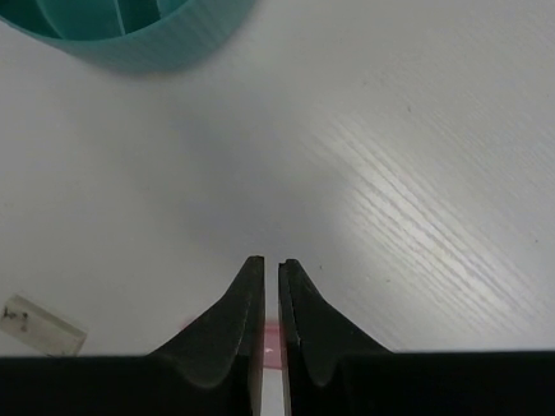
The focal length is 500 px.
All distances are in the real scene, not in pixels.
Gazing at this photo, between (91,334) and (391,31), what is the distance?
266 millimetres

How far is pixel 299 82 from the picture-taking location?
30.1 cm

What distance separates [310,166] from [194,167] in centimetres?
7.2

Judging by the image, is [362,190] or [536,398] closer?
[536,398]

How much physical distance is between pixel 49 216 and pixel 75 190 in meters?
0.025

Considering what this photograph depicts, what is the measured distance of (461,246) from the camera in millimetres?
297

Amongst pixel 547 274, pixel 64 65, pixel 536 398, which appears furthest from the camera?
pixel 64 65

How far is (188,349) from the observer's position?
0.272 ft

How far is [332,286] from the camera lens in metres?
0.306

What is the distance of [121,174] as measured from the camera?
31.5cm

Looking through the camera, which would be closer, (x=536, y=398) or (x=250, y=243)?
(x=536, y=398)

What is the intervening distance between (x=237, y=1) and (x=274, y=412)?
241mm

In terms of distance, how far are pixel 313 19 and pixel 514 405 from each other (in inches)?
11.60

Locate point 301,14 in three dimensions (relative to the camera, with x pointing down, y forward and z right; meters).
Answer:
(-0.116, 0.299, 0.015)

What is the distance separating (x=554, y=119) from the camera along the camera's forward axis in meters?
0.287

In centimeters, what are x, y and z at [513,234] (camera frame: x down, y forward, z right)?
(1.5, 29.3, 13.9)

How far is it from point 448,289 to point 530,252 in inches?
2.04

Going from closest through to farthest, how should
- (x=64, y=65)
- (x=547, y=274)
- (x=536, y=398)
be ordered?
(x=536, y=398), (x=547, y=274), (x=64, y=65)

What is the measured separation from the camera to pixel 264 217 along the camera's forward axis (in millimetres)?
308

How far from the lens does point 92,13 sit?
0.286 m

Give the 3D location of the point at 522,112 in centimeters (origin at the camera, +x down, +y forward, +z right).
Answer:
(-5.5, 28.9, 14.3)

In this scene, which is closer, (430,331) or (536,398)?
(536,398)

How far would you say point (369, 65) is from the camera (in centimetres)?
29.6
